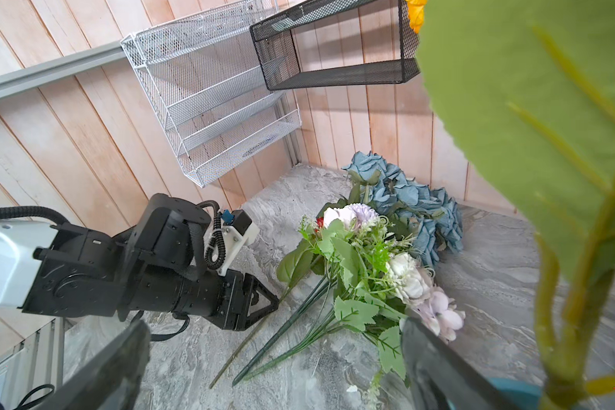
Scanning the photo from top to bottom, which of the vase located at 524,393 or the blue hydrangea located at 431,214 would you reach last? Return JSON.
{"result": "the vase"}
Of the vase located at 524,393 and the blue hydrangea located at 431,214, is the vase located at 524,393 the one that isn't nearer the camera? Return JSON.
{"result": "no"}
In a depth map from this camera where larger values mean farther, would the blue hydrangea located at 431,214 have a smaller value than the vase located at 524,393? Return JSON.
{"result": "no"}
